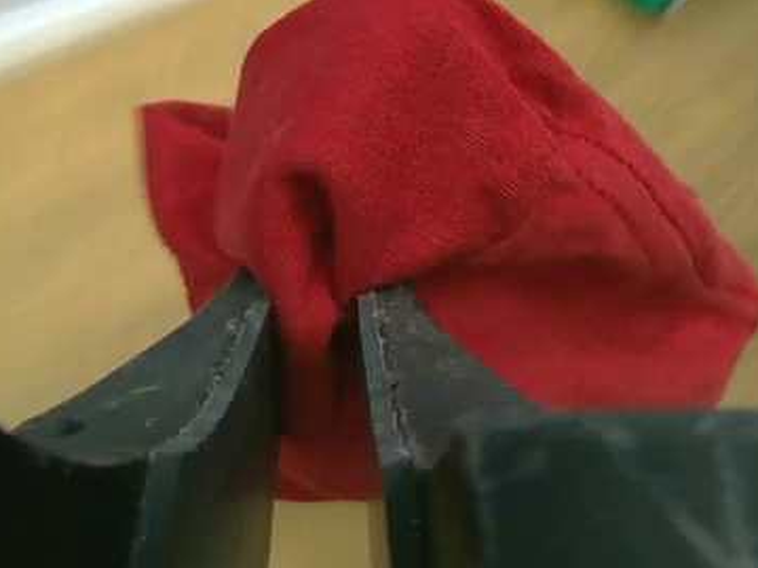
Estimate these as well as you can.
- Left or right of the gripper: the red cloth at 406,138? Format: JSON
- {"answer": "right"}
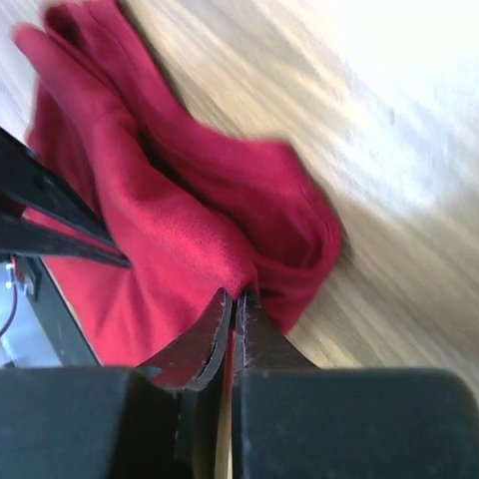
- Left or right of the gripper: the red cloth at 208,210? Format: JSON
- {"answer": "left"}
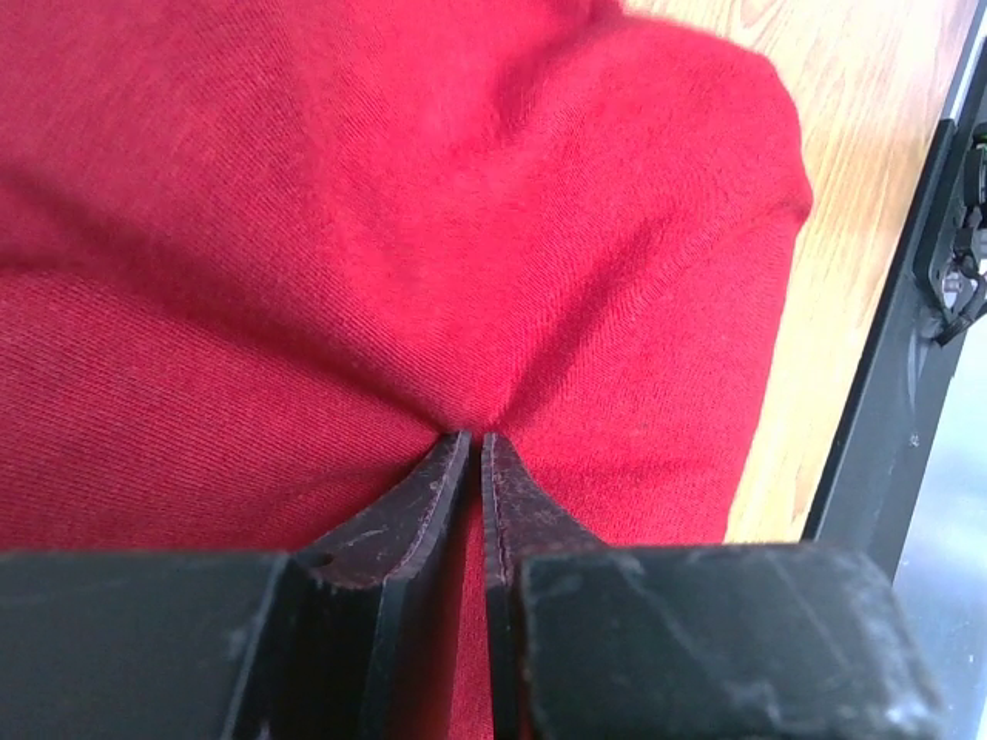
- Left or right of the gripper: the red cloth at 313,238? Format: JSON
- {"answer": "left"}
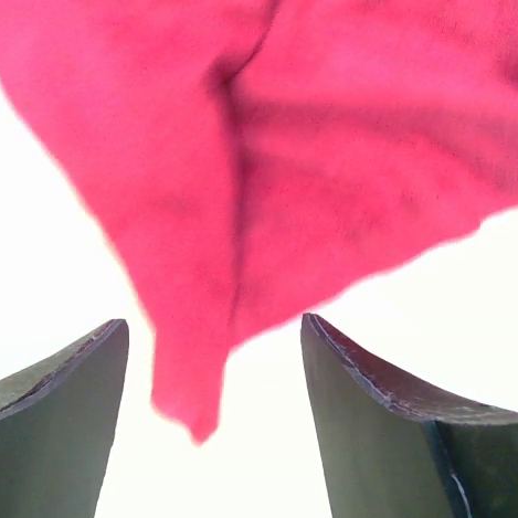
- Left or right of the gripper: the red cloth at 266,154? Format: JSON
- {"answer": "right"}
